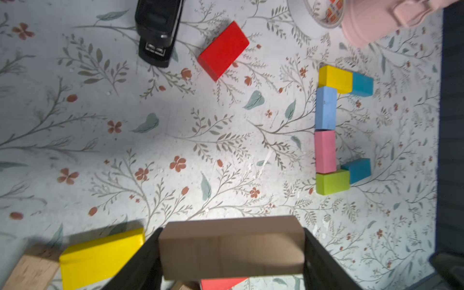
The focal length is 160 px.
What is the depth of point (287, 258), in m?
0.082
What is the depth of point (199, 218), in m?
0.186
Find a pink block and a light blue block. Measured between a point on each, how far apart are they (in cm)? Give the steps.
Pink block: at (325, 151), depth ≈ 24.4 cm
Light blue block: at (325, 107), depth ≈ 24.3 cm
Difference in the image plane ≈ 6.1 cm
Depth difference = 24.4 - 24.3 = 0.1 cm
Straight-line distance = √(difference in the image plane² + depth difference²) = √(6.1² + 0.1²) = 6.1 cm
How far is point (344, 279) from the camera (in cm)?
6.1
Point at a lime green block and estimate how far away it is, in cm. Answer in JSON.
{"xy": [331, 182], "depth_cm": 25.1}
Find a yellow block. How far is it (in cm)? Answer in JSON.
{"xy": [335, 78], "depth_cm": 25.0}
